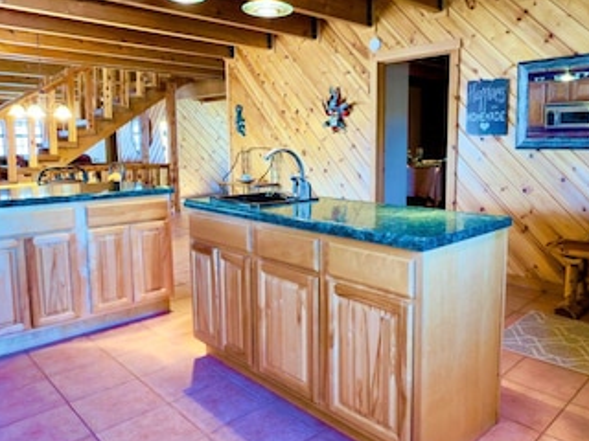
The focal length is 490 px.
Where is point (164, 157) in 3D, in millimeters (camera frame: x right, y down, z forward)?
(-2942, -1483, 11407)

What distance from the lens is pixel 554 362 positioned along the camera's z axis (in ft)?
8.96

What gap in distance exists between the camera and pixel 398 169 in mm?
5264

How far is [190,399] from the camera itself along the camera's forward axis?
2480 mm

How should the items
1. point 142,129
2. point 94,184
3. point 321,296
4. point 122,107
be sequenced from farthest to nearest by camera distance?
1. point 142,129
2. point 122,107
3. point 94,184
4. point 321,296

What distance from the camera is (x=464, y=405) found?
1.98 metres

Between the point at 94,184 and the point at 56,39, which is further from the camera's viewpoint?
the point at 56,39

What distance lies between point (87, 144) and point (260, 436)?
6800 millimetres

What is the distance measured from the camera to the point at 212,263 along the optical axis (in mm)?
2673

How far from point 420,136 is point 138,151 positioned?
7.15 metres

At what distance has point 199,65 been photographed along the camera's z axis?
7.10m

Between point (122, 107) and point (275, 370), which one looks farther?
point (122, 107)

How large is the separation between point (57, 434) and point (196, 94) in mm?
7446

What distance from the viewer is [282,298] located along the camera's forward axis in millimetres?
2231

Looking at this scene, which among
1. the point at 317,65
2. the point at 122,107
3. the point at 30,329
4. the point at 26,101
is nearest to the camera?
the point at 30,329

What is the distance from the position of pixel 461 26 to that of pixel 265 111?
8.79ft

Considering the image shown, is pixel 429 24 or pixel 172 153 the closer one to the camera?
pixel 429 24

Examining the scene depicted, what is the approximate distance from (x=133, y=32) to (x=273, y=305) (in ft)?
14.4

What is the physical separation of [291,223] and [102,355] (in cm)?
165

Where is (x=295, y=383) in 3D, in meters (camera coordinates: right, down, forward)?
(0.01, 0.72, 2.25)

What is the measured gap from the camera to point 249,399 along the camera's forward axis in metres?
2.46

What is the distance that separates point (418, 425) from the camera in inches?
70.2

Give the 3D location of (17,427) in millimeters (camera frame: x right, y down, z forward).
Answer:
(-1221, 909, 2305)
